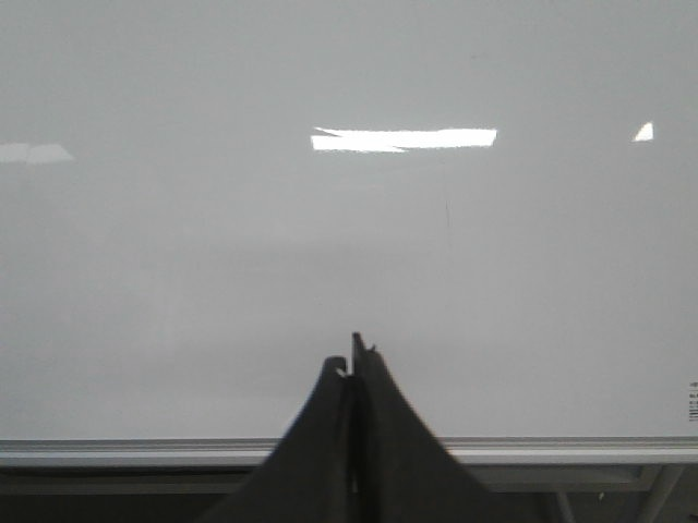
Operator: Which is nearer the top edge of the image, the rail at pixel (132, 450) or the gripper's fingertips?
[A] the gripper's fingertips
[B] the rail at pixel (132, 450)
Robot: A
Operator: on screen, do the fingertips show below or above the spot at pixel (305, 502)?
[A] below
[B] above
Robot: B
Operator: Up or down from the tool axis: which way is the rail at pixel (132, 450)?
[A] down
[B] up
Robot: A
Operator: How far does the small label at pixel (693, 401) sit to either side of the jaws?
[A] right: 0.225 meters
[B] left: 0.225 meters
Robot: A
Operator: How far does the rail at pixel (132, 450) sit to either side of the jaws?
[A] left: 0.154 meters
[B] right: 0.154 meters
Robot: A
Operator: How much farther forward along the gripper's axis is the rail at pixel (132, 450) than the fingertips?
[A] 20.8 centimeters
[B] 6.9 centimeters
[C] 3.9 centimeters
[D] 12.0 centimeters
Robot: A
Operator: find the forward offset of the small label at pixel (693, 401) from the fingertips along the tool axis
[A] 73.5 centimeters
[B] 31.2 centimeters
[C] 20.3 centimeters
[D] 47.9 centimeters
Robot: C
